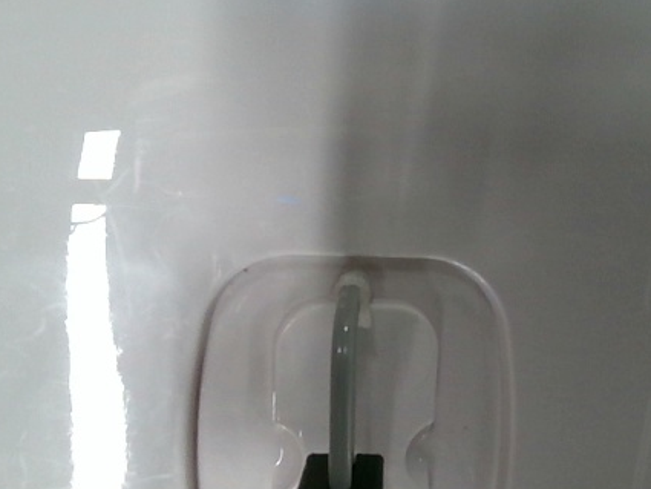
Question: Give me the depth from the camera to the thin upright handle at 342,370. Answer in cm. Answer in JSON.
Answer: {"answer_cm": 18.0}

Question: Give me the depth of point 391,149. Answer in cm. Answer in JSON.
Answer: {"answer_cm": 20.0}

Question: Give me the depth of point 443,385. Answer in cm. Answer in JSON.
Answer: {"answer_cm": 20.9}

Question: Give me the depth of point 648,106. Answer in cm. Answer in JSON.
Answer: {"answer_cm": 20.3}

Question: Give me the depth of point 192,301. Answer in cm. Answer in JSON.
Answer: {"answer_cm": 20.2}

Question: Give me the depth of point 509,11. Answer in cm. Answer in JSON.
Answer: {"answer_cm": 19.5}

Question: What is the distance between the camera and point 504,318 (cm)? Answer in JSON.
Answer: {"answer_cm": 20.9}

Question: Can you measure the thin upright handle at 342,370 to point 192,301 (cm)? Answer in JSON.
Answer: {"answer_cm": 5.7}

